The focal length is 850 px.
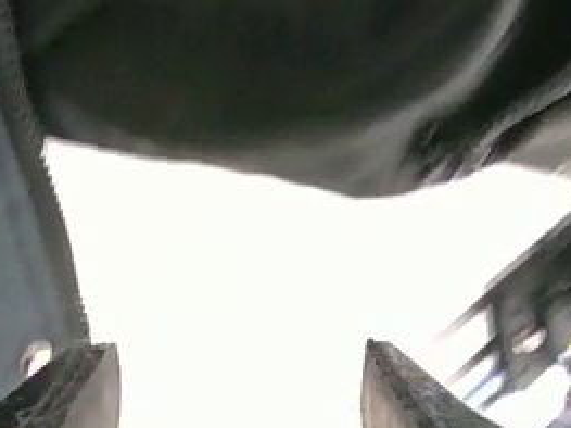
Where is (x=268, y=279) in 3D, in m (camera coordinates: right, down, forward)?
(-0.007, 0.026, 0.342)

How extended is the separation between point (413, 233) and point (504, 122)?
250mm

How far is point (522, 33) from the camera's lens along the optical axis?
5.64 inches

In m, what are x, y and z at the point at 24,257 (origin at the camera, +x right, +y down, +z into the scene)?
(-0.072, 0.012, 0.231)

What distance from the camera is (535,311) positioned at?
49.2cm

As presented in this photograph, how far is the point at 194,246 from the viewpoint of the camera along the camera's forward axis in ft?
1.026

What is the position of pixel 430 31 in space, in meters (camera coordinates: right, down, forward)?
(0.024, -0.031, 0.147)

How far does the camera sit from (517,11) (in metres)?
0.140

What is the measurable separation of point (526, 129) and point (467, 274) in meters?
0.289

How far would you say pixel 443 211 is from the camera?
1.369 feet

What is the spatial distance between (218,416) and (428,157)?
0.658ft

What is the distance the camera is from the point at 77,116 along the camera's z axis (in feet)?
0.678

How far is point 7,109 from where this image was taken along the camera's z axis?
197 mm

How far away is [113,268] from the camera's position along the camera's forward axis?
0.290m

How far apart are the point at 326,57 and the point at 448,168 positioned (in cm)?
3.1

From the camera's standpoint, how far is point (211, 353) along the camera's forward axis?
32.7cm
